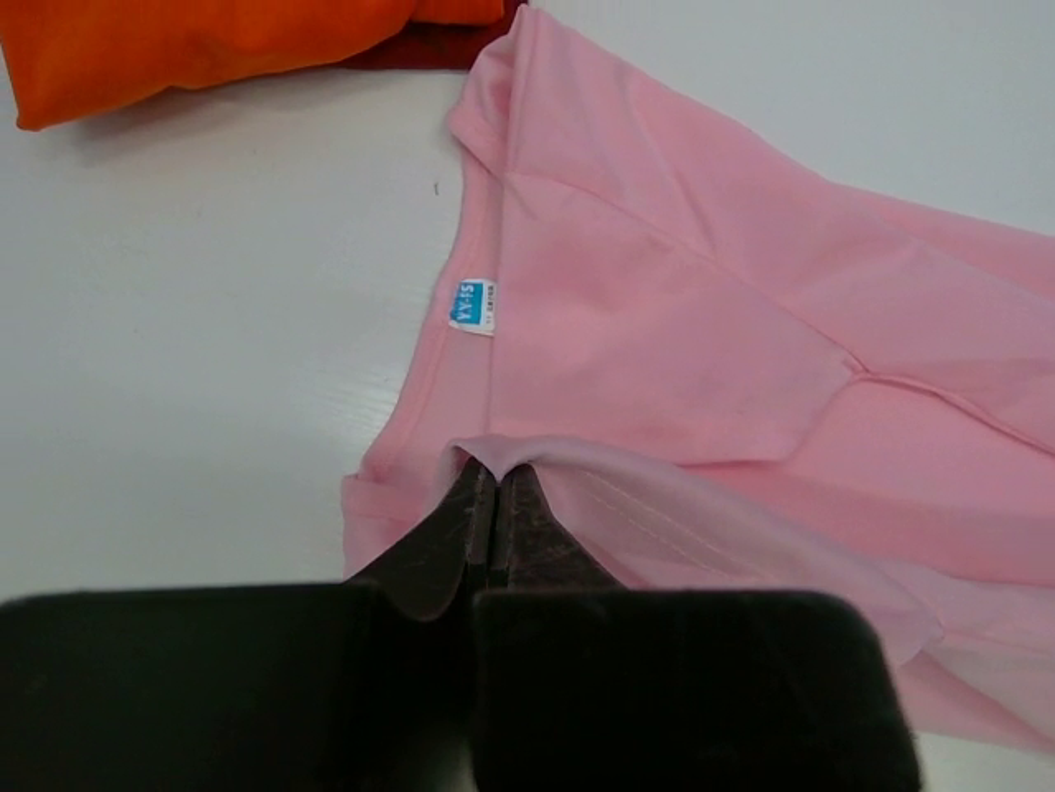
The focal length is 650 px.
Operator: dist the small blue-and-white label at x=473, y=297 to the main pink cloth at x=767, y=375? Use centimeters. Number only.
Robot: 13
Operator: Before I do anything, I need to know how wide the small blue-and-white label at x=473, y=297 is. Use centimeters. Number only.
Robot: 2
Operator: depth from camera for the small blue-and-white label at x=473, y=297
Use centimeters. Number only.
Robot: 29
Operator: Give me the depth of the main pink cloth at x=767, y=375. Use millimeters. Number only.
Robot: 271
